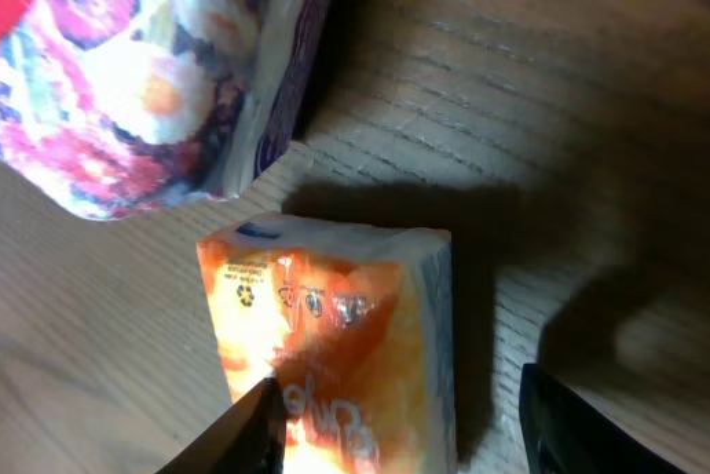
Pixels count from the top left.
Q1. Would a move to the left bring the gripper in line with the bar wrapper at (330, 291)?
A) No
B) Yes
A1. B

